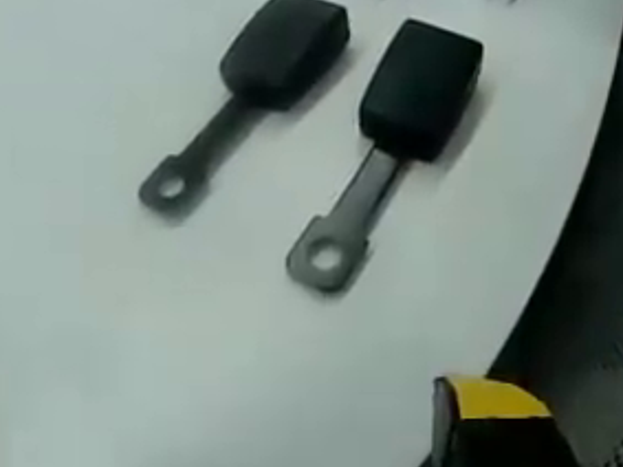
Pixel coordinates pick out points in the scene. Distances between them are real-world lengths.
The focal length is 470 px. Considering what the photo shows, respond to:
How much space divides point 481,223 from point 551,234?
0.038 metres

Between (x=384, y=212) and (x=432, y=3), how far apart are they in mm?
174

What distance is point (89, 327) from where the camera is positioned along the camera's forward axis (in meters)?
0.189

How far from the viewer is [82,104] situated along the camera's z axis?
0.840 feet

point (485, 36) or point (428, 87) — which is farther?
point (485, 36)

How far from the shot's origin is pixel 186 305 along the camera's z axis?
0.640 feet

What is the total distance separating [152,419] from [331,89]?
0.192 metres

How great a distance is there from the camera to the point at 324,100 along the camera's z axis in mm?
250

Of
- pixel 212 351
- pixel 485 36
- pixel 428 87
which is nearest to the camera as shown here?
pixel 212 351

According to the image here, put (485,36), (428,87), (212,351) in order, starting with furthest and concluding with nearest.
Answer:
1. (485,36)
2. (428,87)
3. (212,351)

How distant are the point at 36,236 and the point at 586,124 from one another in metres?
0.313

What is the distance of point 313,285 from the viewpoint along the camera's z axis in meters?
0.197

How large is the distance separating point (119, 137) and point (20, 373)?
14.0 cm

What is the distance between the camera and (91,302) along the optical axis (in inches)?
7.67

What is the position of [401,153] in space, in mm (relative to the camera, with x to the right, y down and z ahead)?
(45, -38, 226)

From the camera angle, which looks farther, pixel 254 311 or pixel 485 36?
pixel 485 36

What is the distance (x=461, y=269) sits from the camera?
201mm

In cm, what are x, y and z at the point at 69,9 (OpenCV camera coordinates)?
(-19.4, -18.1, 31.1)

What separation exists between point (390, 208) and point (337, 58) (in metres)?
0.106

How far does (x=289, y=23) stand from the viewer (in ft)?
0.795

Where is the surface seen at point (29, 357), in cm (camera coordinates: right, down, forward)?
(-12.3, 6.2, 18.0)

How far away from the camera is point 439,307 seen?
0.193 meters
